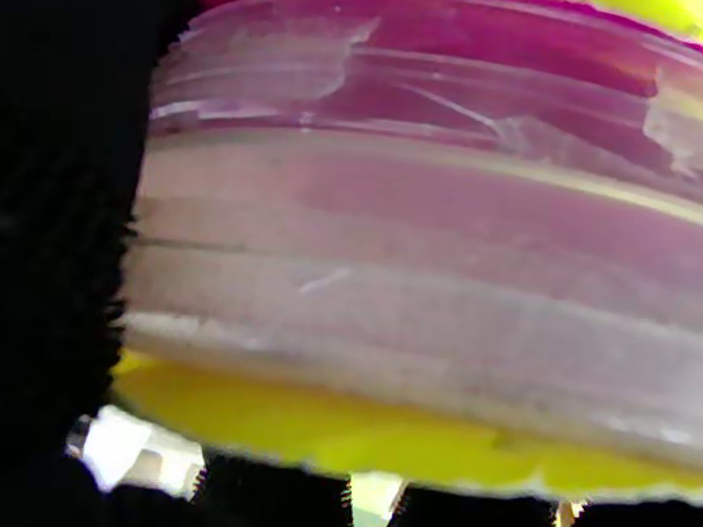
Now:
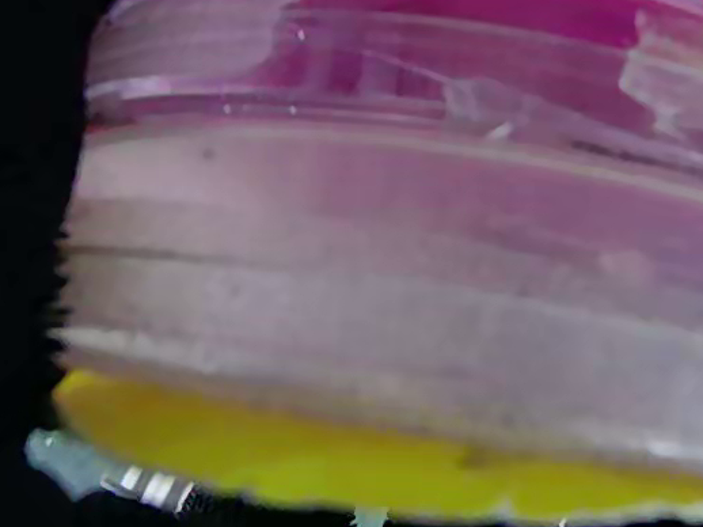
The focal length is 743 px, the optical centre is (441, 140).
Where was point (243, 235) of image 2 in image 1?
moved
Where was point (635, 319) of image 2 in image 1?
moved
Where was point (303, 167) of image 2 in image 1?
moved
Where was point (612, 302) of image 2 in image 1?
moved
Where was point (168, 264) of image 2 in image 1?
moved
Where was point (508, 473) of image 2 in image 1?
moved
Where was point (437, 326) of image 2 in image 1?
moved
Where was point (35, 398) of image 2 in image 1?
on the gripper
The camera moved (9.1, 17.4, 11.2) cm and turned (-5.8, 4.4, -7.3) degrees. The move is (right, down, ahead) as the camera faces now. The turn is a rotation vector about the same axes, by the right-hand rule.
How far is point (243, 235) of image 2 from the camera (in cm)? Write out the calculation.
In image 1: it moved, so can't triangulate
Estimated depth ≈ 5.9 cm
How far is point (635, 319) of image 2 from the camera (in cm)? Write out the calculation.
In image 1: it moved, so can't triangulate
Estimated depth ≈ 5.8 cm
